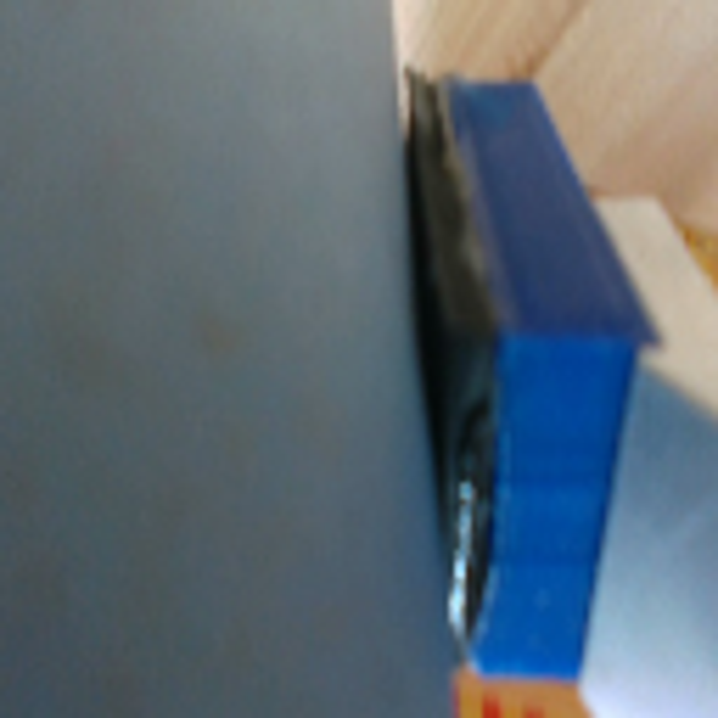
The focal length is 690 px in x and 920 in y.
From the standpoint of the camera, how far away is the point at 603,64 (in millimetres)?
215

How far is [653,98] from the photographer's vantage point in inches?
8.63

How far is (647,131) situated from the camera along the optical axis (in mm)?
226

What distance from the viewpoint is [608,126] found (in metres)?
0.226

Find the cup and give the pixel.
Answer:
[199,339]

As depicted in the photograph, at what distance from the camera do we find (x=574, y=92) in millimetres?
221

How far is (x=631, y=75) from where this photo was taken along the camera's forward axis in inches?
8.50

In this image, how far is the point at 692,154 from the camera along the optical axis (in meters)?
0.229
